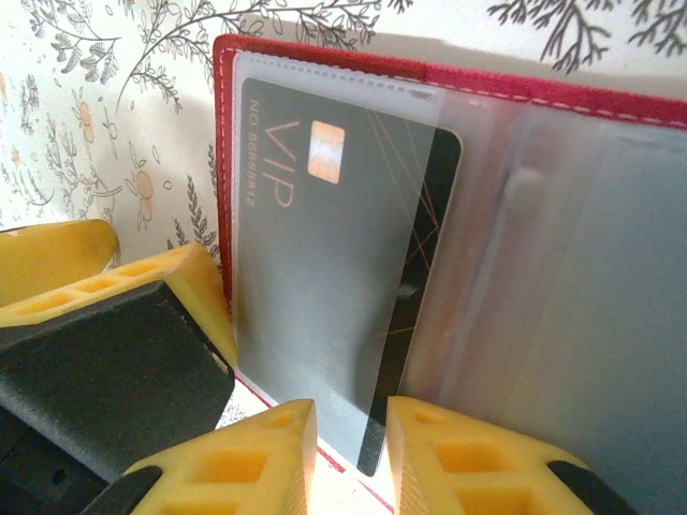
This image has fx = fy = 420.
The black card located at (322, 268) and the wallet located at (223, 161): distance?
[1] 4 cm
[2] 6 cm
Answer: 1
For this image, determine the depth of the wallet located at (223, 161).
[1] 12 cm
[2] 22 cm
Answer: 1
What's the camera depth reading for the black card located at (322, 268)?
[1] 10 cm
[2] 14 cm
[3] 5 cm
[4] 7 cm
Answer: 1
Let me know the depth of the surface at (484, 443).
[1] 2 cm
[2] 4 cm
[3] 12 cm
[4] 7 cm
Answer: 4
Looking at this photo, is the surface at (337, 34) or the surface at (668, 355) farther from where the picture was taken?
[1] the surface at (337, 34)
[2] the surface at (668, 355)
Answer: 1
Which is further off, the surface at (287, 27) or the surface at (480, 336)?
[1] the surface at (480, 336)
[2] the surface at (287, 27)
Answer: 2
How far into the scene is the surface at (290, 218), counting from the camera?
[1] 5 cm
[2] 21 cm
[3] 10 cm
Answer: 3
